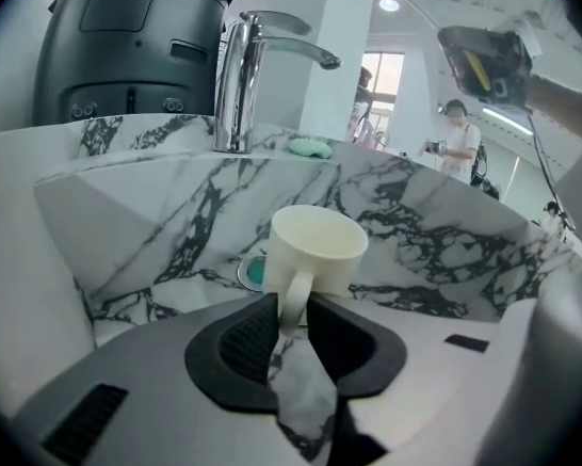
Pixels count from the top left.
Q1. Tell me the distance from the camera to pixel (267, 89). A rough figure will do. Reply in plain English.
A1. The camera's distance to pixel (267, 89) comes out to 31 cm.

Q2. depth from camera for pixel (243, 227)
A rough figure will do. Reply in plain English.
A2. The distance between the lens and pixel (243, 227) is 20 cm.

Q3. Range to pixel (178, 161)? A rough figure will do. Reply in plain English.
A3. In camera coordinates, pixel (178, 161) has a depth of 11 cm.

Q4. Which is the closer of the two, pixel (229, 84) or pixel (349, 117)? Reply in plain English.
A4. Looking at pixel (229, 84) and pixel (349, 117), what sits nearer the lens is pixel (229, 84).

Q5. Please give distance of pixel (229, 84) from pixel (349, 117). A rough figure will do. Reply in plain English.
A5. The direct distance between pixel (229, 84) and pixel (349, 117) works out to 41 cm.

Q6. Compute the depth of pixel (256, 251) in camera coordinates. A rough figure will do. Reply in plain English.
A6. In this image, the depth of pixel (256, 251) is roughly 23 cm.

Q7. From pixel (178, 161), how far is pixel (256, 172)? A rough figure will do. Reply in plain English.
A7. As the crow flies, pixel (178, 161) to pixel (256, 172) is 8 cm.

Q8. What's the distance to pixel (256, 172) from the camera position? A rough figure will do. Reply in plain English.
A8. The camera is separated from pixel (256, 172) by 17 cm.

